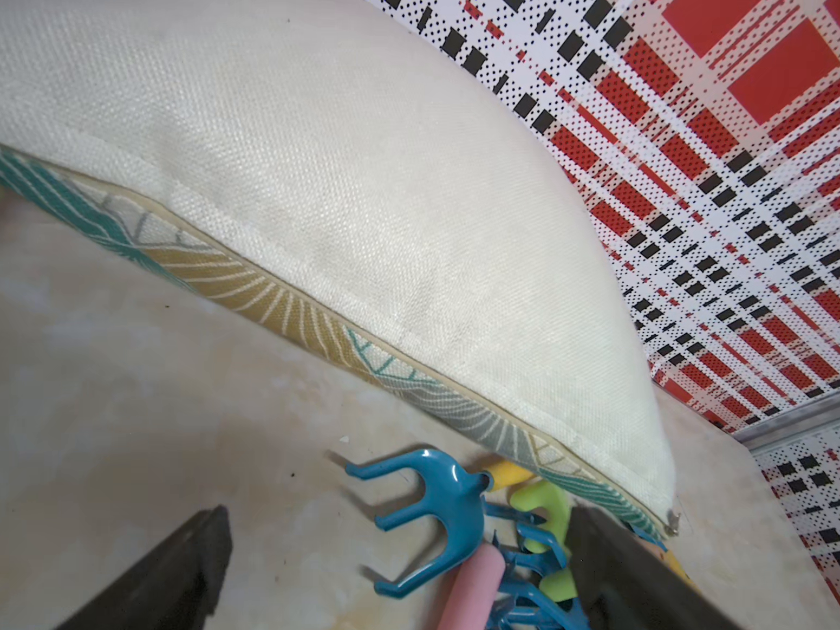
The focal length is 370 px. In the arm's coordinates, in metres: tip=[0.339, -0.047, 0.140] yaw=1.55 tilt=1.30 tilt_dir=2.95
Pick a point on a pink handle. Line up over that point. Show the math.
Pink handle: at (471, 599)
Going straight down, the gripper lands at: (250, 611)
Gap right in the image ≈ 0.120 m
Gap up in the image ≈ 0.011 m
Image right, in the arm's axes = (cos(yaw), sin(yaw)) = (cos(1.55), sin(1.55)) = (0.021, 1.000)
Image up, in the arm's axes = (-sin(yaw), cos(yaw)) = (-1.000, 0.021)
Move = gap right × image right + gap up × image up = 0.120 × (0.021, 1.000) + 0.011 × (-1.000, 0.021) = (-0.008, 0.120) m
New position = tip + move = (0.339, -0.047) + (-0.008, 0.120) = (0.331, 0.073) m
Distance to move = √((-0.008)² + 0.120²) = 0.120 m
Lined up before moving (within 0.02 m)? 0.120 ≥ 0.02, so no
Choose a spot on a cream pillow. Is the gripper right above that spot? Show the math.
Cream pillow: at (269, 147)
Going straight down, the gripper lands at: (250, 611)
Gap right in the image ≈ -0.066 m, ignoring height (the point only appears right of the landing spot because of the viewpoint)
Gap up in the image ≈ 0.118 m
Image right, in the arm's axes = (cos(yaw), sin(yaw)) = (cos(1.55), sin(1.55)) = (0.021, 1.000)
Image up, in the arm's axes = (-sin(yaw), cos(yaw)) = (-1.000, 0.021)
Move = gap right × image right + gap up × image up = -0.066 × (0.021, 1.000) + 0.118 × (-1.000, 0.021) = (-0.119, -0.064) m
New position = tip + move = (0.339, -0.047) + (-0.119, -0.064) = (0.220, -0.111) m
Distance to move = √((-0.119)² + (-0.064)²) = 0.135 m
Lined up (within 0.02 m)? 0.135 ≥ 0.02, so no
